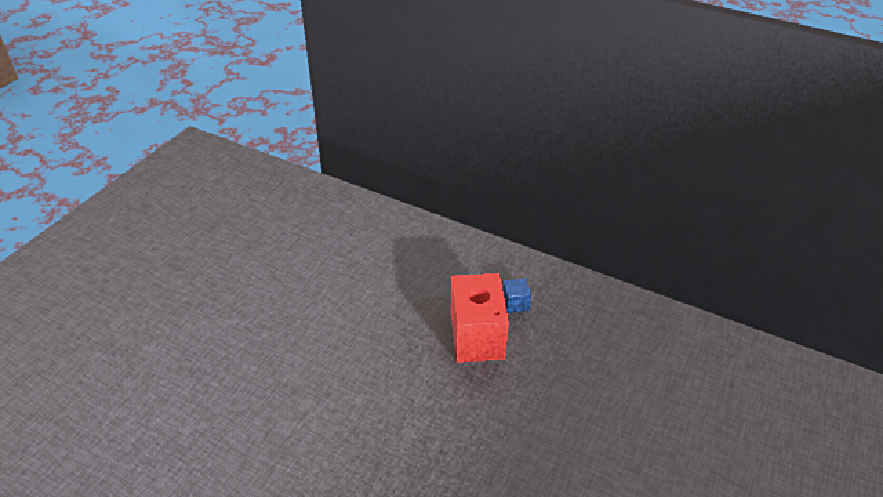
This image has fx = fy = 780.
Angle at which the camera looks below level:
43°
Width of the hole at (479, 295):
1.0 inches
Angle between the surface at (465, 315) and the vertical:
90°
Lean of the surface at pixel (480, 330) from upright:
2°
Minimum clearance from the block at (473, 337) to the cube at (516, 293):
0.5 inches
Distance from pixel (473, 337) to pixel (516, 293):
4.0 inches
